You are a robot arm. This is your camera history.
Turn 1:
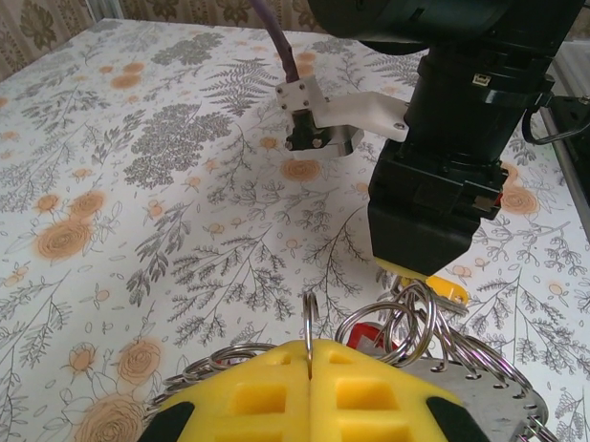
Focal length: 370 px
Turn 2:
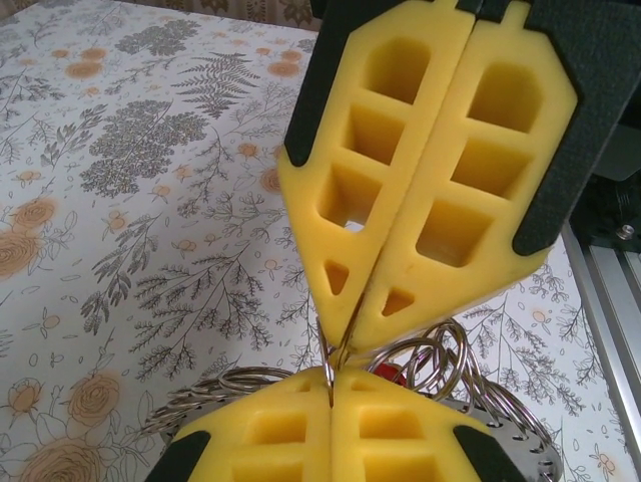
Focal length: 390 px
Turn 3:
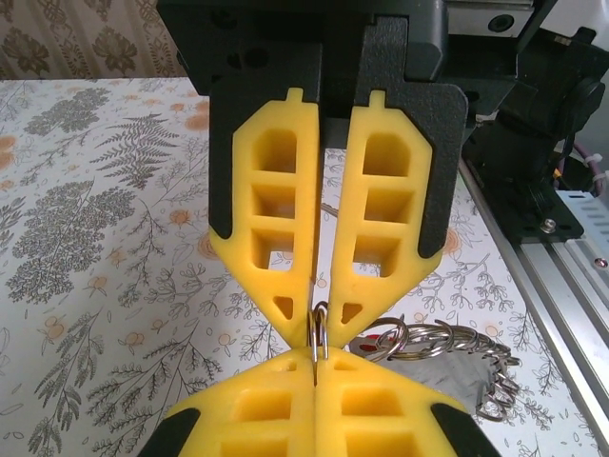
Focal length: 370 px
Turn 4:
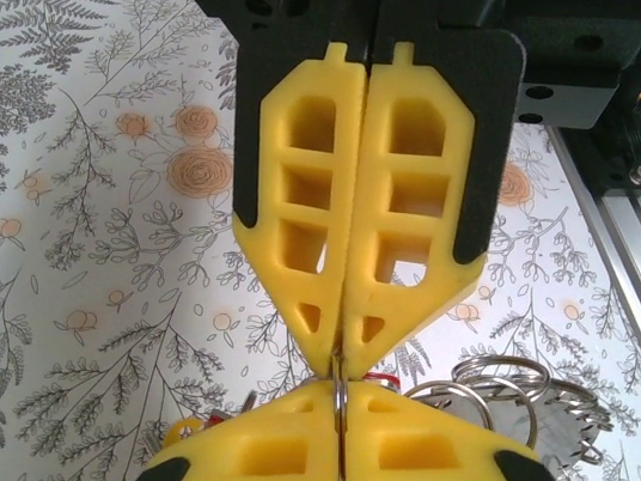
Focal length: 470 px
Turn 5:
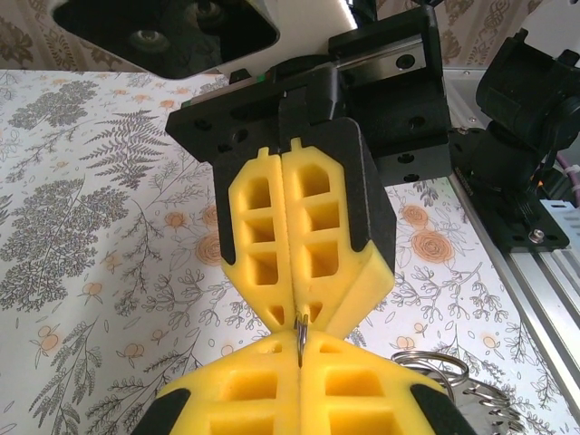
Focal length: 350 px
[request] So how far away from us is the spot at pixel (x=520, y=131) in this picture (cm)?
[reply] 31.5 cm
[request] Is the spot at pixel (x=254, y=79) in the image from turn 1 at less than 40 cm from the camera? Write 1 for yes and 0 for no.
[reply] 0
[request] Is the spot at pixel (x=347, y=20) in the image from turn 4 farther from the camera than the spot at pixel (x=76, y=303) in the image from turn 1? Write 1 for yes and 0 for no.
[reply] 0
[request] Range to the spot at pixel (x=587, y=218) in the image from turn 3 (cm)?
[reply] 36.6 cm
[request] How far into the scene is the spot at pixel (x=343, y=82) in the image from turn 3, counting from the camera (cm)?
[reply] 10.7 cm
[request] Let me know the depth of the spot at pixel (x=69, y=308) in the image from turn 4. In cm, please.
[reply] 23.2 cm
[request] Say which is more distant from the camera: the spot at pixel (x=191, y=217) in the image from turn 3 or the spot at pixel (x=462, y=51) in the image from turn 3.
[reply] the spot at pixel (x=191, y=217) in the image from turn 3
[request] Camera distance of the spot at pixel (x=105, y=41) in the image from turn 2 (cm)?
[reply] 51.4 cm
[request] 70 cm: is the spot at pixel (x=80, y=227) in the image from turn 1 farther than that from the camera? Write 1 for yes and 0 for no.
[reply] 0
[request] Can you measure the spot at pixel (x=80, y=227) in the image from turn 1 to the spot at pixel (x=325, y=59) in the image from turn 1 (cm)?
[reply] 39.8 cm
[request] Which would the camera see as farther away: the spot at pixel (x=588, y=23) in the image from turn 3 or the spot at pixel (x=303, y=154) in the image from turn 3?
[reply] the spot at pixel (x=588, y=23) in the image from turn 3
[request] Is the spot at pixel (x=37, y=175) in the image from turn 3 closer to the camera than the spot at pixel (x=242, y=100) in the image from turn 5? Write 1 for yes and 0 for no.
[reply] 0
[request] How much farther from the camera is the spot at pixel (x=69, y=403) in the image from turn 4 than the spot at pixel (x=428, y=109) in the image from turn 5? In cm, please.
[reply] 8.8 cm
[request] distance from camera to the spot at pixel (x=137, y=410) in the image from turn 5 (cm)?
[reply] 22.9 cm
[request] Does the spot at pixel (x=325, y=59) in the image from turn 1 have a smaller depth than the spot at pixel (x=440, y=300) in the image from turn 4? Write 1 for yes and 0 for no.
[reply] 0
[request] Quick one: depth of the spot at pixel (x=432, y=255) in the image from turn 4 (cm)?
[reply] 8.4 cm
